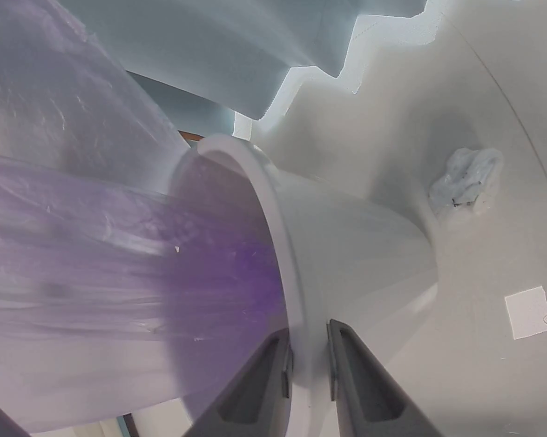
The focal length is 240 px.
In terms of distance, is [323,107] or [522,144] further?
[323,107]

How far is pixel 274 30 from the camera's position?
29.8 cm

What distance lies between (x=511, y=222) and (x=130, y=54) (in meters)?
0.61

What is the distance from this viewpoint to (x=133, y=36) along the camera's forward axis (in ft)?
1.01

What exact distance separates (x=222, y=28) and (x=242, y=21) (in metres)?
0.05

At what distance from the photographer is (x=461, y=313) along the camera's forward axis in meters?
0.26

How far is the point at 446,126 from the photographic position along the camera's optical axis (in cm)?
27.6

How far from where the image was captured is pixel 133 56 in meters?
0.33

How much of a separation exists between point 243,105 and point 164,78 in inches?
6.97

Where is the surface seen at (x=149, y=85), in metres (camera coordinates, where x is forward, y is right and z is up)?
(0.465, -0.277, 0.281)

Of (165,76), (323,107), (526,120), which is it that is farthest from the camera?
(323,107)

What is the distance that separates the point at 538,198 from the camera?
186 millimetres

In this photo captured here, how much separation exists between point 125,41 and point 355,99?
1.323 feet

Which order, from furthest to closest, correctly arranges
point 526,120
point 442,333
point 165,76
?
point 165,76
point 442,333
point 526,120

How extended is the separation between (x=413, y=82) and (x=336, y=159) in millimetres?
186

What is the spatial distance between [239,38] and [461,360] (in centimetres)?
65.2

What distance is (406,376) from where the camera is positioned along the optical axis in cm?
30.3

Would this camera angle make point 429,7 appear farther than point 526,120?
Yes

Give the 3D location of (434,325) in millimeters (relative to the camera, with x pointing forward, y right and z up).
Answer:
(281, 223, -156)

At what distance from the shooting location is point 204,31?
14.16 inches

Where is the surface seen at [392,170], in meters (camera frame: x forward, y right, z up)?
(0.340, 0.182, 0.074)

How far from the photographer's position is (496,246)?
0.23 metres

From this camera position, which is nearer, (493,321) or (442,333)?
(493,321)
